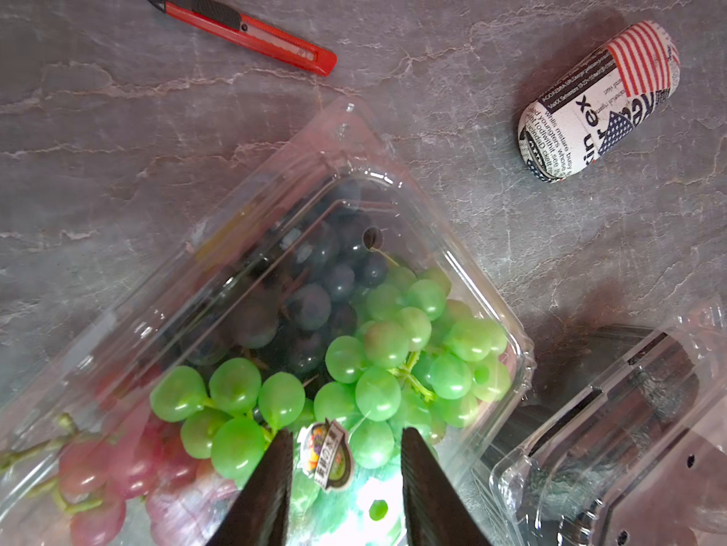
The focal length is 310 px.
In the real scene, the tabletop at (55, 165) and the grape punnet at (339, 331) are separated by 16.2 cm, point to point.
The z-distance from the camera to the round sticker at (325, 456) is 10.5 cm.
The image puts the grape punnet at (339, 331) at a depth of 13.1 cm.
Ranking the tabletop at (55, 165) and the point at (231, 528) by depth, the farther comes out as the tabletop at (55, 165).
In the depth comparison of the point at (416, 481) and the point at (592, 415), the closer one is the point at (416, 481).
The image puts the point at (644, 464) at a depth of 17.5 cm.
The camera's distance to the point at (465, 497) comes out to 24.2 cm.
